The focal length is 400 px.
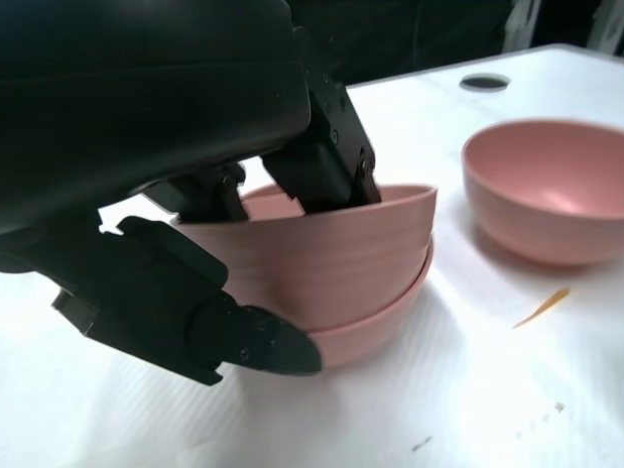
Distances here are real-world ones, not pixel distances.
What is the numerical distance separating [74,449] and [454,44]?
3.377 ft

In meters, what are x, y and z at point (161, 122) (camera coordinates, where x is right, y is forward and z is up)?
(-0.025, 0.068, 0.019)

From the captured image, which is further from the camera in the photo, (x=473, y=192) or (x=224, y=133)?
(x=473, y=192)

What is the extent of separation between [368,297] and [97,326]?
0.304 feet

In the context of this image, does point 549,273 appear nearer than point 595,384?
No

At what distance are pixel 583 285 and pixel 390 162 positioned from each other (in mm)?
192

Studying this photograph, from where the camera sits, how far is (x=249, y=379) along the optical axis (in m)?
0.204

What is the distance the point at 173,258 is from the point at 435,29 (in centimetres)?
98.3

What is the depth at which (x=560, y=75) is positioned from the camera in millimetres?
511

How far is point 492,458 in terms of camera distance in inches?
6.36

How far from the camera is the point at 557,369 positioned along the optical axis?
0.619ft

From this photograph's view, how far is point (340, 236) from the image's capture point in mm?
130

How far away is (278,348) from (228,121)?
0.069m

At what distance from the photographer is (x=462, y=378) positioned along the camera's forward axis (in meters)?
0.191

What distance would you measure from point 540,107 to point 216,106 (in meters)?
0.465

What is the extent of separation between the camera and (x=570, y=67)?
0.532m

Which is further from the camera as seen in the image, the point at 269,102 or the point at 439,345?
the point at 439,345

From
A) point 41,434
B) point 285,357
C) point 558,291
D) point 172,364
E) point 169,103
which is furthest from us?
point 558,291

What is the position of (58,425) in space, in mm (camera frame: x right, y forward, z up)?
(-123, 194, -93)

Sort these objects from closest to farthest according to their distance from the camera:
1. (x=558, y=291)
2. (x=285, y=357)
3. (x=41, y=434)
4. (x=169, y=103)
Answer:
1. (x=169, y=103)
2. (x=285, y=357)
3. (x=41, y=434)
4. (x=558, y=291)

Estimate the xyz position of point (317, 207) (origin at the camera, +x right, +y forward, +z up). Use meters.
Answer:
(0.002, 0.140, 0.009)

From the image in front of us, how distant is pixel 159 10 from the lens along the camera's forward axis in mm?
65

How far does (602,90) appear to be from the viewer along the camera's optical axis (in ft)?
1.500
